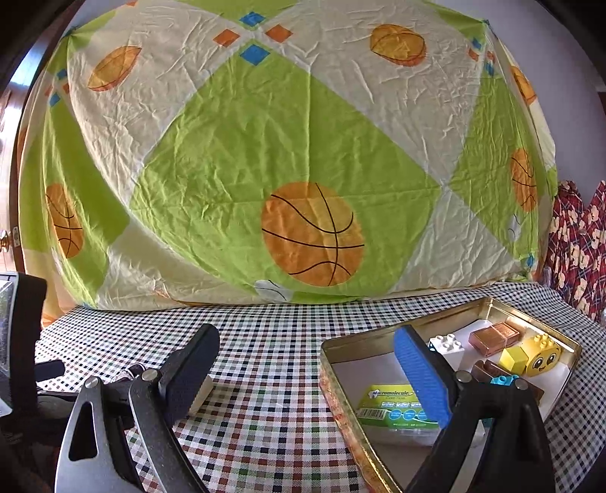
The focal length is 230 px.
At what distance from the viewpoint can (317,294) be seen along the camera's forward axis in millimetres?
392

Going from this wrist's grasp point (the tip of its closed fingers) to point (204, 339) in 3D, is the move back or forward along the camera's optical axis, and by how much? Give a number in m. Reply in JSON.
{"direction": "back", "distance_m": 0.038}

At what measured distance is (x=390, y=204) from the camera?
0.347 metres

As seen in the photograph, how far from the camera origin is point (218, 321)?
1.163ft

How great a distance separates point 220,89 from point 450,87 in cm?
43.6

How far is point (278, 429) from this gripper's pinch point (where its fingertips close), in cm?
12.2

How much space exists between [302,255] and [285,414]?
225mm

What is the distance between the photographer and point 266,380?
0.767ft

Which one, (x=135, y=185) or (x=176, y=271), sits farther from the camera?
(x=176, y=271)

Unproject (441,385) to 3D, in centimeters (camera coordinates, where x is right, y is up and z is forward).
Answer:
(4.9, -4.5, 6.5)

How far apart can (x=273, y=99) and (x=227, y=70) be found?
0.100 meters

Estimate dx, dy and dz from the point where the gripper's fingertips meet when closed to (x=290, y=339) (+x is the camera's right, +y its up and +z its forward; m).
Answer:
(-0.023, -0.073, 0.185)

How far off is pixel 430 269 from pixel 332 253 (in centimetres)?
19.7

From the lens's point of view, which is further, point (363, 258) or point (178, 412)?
point (363, 258)

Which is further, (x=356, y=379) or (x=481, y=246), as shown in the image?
(x=481, y=246)

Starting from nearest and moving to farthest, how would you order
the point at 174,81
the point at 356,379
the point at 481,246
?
the point at 356,379, the point at 174,81, the point at 481,246

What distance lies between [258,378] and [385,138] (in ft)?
1.256

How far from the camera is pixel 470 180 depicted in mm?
352

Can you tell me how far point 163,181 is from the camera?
295 mm

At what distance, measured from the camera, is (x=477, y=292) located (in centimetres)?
39.3

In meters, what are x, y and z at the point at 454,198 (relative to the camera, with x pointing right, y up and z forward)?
(0.275, 0.116, 0.356)

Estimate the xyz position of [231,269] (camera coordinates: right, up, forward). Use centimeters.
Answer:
(-11.7, -1.2, 35.8)

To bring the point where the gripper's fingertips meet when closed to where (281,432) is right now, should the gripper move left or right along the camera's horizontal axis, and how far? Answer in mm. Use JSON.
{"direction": "left", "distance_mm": 22}

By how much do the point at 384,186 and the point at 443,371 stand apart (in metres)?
0.320

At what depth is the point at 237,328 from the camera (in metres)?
0.337

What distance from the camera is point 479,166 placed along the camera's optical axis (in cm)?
34.6

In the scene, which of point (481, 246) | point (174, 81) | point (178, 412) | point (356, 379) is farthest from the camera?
point (481, 246)
